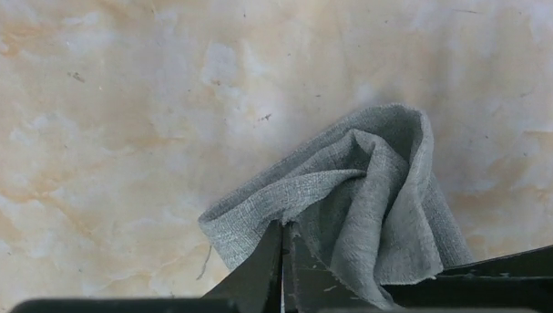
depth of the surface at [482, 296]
13.0 cm.
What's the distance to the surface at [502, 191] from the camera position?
18.7 cm.
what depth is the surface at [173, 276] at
17.2 cm.
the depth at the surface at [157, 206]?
16.6 cm.
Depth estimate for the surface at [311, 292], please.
8.0 cm.
